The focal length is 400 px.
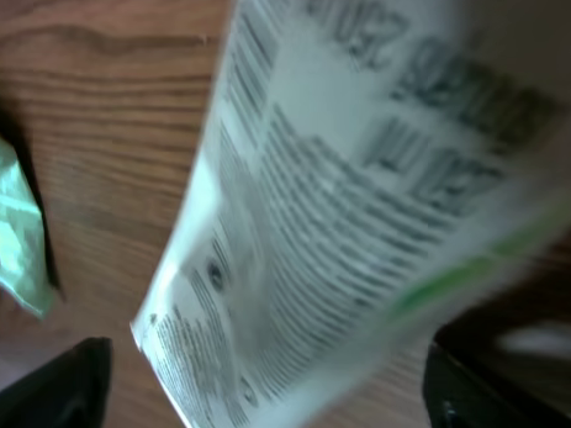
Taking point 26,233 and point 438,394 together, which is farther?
point 26,233

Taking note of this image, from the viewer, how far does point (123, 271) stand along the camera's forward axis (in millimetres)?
169

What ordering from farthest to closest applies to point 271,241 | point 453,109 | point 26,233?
point 26,233, point 271,241, point 453,109

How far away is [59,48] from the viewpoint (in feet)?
0.431

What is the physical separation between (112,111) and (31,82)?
48 mm

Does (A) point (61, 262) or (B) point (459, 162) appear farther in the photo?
(A) point (61, 262)

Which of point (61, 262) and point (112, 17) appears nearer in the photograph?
point (112, 17)

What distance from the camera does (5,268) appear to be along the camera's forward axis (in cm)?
19.0

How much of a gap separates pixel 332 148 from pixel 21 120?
0.483 ft

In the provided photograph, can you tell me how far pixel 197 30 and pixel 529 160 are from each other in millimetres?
79

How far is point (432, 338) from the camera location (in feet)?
0.321

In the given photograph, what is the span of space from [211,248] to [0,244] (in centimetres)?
12.7

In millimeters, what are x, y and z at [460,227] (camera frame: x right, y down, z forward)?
(35, 3, 82)

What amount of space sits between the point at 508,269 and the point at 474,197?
0.69 inches

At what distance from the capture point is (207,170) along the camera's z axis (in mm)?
115

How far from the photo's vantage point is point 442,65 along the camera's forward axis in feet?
0.238

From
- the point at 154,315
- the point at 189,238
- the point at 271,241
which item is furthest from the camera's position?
the point at 154,315

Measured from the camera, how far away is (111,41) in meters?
0.117

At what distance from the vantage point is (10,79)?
0.157 metres

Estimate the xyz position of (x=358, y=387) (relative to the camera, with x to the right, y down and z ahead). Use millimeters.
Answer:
(22, 52, 121)

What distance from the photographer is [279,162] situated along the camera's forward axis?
9.7 centimetres

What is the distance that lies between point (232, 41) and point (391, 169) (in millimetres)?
48

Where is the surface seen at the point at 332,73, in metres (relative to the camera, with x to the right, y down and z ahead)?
(0.010, -0.029, 0.083)
